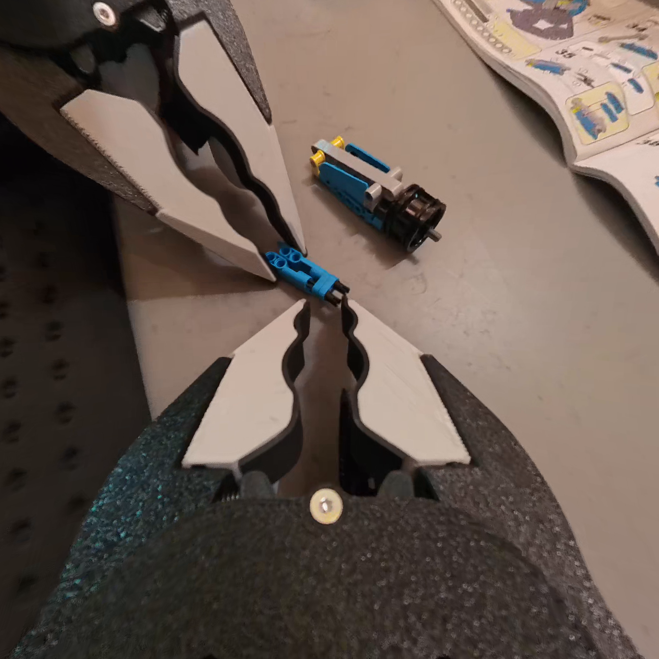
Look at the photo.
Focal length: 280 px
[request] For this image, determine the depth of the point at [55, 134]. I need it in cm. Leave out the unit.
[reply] 9.8
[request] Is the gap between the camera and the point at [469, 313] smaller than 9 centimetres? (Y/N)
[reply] N.
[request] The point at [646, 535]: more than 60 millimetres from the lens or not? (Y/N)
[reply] Y.
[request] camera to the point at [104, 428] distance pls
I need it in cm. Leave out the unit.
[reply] 13.1
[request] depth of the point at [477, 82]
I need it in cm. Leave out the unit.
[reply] 20.2
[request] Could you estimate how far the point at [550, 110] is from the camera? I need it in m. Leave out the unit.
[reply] 0.179
